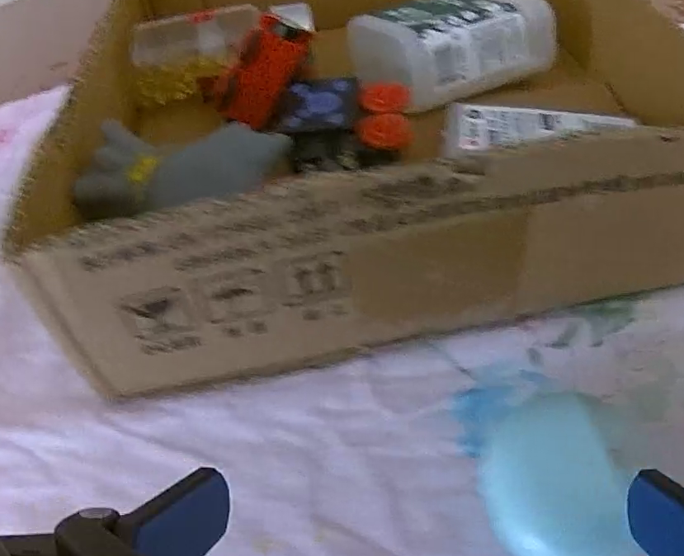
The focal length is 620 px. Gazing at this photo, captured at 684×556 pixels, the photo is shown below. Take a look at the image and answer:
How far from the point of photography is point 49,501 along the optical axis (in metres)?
0.184

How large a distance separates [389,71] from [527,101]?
0.068 meters

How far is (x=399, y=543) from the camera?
16.8cm

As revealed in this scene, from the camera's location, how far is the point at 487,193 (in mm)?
166

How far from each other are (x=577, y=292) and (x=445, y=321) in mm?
49

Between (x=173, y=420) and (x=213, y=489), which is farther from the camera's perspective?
(x=173, y=420)

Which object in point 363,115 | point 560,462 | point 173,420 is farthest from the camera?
point 363,115

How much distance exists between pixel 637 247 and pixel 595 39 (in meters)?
0.158

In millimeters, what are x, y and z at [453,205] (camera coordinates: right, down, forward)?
(30, -20, 168)

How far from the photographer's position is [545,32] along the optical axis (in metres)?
0.271

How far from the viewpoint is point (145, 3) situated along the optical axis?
330 mm

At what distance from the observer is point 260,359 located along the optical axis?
0.662 feet

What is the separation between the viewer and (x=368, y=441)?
0.192m

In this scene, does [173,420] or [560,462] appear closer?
[560,462]

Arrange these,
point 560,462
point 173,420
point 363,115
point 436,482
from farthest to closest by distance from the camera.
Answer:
point 363,115
point 173,420
point 436,482
point 560,462

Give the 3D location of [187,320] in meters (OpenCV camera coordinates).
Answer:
(-0.047, 0.012, 0.182)

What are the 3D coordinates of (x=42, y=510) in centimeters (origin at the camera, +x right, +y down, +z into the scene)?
(-10.5, 7.6, 18.2)

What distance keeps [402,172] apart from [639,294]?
120 mm

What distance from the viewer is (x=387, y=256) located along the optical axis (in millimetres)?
178

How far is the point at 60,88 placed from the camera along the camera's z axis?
371mm

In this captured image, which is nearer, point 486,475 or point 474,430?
point 486,475

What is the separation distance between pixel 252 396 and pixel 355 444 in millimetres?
40

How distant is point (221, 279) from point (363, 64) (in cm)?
16.2
